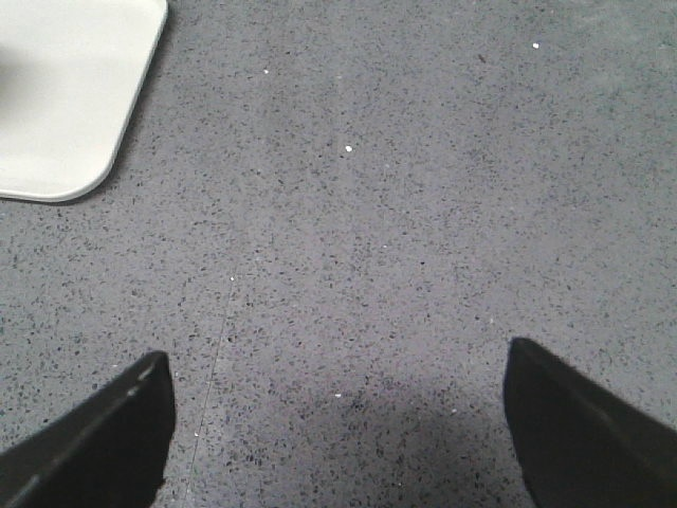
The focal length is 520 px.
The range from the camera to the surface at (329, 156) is 38 centimeters.
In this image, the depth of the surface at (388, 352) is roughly 31 centimeters.
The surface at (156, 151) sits 37 centimeters from the camera.
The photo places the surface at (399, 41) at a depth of 44 centimeters.
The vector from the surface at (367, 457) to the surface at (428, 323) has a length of 9 centimeters.
